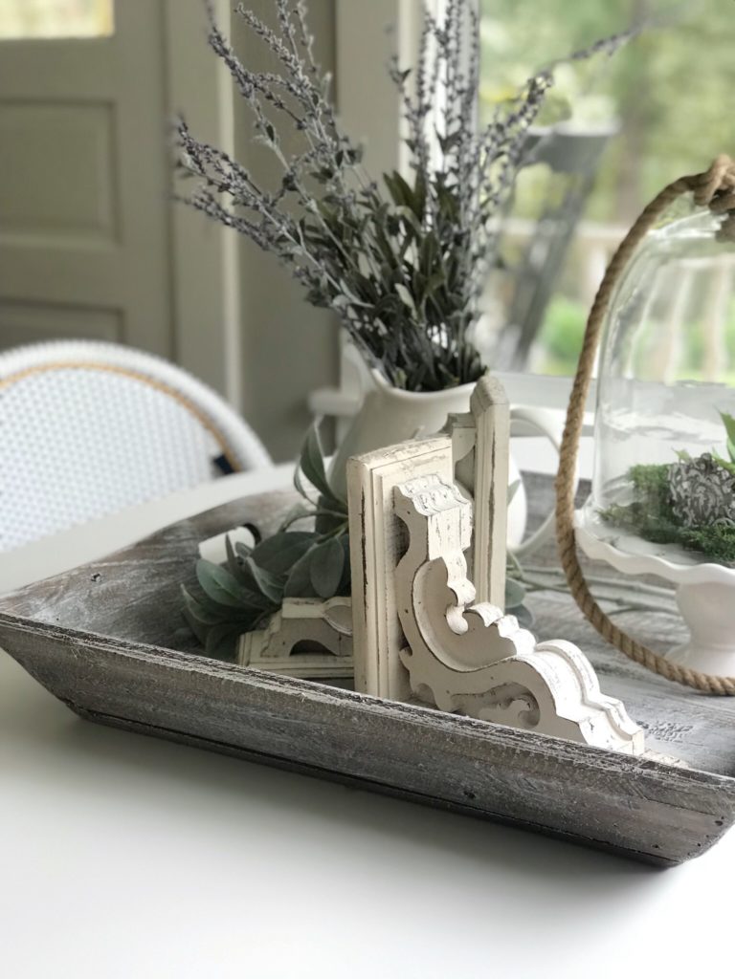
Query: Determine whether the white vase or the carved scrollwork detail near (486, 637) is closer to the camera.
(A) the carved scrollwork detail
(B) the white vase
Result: A
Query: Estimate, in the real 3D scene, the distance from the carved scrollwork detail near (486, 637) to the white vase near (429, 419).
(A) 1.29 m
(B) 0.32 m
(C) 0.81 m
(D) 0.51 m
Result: B
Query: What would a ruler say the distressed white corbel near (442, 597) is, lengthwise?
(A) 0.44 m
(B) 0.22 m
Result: B
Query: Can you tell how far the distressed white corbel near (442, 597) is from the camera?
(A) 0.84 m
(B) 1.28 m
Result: B
